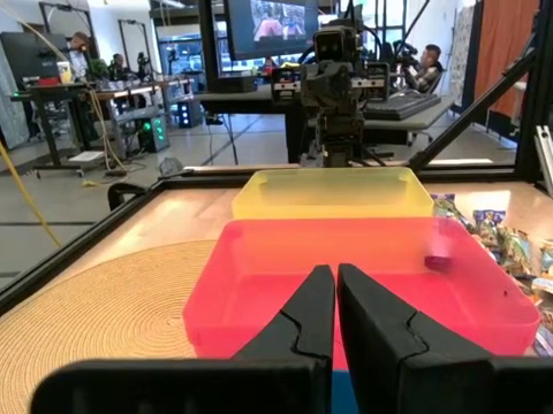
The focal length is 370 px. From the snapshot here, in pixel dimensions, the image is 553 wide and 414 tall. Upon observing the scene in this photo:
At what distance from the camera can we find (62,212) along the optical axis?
333.0cm

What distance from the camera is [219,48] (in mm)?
1301

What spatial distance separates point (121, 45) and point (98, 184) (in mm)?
2130

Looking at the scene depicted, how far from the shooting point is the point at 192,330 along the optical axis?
0.270 meters

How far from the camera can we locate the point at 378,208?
0.439 meters

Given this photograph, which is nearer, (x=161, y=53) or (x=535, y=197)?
(x=535, y=197)

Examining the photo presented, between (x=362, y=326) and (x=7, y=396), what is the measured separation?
0.353 meters

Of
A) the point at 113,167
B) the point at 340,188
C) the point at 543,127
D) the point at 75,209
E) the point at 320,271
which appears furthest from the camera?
the point at 113,167

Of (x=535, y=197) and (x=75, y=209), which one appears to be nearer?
(x=535, y=197)

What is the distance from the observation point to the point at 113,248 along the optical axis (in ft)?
1.820

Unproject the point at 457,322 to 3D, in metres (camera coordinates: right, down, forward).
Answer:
(0.171, 0.109, 0.340)

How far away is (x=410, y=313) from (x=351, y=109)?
67.6 centimetres

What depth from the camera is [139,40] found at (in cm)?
504.6

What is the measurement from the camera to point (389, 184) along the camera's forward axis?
0.564 meters

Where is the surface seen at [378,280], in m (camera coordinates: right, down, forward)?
(0.115, 0.083, 0.414)

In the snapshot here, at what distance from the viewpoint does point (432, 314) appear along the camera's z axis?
0.353 meters

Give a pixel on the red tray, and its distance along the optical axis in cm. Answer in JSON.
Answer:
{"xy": [409, 290], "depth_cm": 39.2}

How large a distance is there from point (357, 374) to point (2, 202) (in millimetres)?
4431
